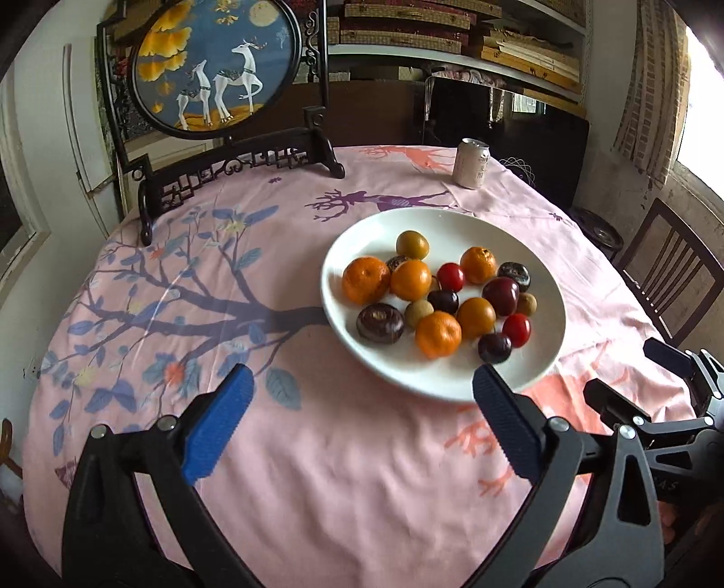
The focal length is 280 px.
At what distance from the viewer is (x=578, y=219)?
104.4 cm

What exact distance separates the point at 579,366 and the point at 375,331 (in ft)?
0.728

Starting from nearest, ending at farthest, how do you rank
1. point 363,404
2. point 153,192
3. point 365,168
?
point 363,404
point 153,192
point 365,168

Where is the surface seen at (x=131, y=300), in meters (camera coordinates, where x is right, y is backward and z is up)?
(-0.303, -0.273, -0.018)

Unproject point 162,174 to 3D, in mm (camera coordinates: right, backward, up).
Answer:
(-348, -365, 196)

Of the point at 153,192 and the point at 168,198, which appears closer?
the point at 153,192

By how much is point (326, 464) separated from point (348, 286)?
0.152 meters

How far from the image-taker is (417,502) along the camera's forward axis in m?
0.149

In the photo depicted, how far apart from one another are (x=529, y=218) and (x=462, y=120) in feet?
2.746

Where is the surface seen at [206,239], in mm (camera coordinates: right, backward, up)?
(-225, -354, 69)

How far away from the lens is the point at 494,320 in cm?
22.8

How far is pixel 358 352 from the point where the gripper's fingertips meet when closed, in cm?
7.1

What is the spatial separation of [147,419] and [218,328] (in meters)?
0.120

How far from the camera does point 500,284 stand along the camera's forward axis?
243 mm

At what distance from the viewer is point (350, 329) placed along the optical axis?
23.8cm

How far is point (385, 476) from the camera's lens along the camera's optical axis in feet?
0.538

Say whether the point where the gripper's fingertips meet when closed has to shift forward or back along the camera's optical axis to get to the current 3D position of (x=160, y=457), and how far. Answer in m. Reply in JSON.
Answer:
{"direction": "back", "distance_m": 0.081}

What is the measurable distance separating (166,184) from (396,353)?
0.472 meters

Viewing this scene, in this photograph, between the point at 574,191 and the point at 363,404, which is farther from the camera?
the point at 574,191

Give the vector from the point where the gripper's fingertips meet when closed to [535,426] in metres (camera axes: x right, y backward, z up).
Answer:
(0.054, 0.064, -0.009)

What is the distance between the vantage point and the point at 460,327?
9.14 inches

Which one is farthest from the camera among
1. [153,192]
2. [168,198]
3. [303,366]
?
[168,198]

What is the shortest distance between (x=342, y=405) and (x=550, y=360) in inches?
7.09

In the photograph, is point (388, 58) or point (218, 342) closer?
point (218, 342)

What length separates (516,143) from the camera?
1028mm

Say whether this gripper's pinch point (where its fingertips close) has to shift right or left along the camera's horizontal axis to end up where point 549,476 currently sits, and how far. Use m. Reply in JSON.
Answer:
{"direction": "right", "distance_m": 0.047}

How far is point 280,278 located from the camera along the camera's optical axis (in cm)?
29.7
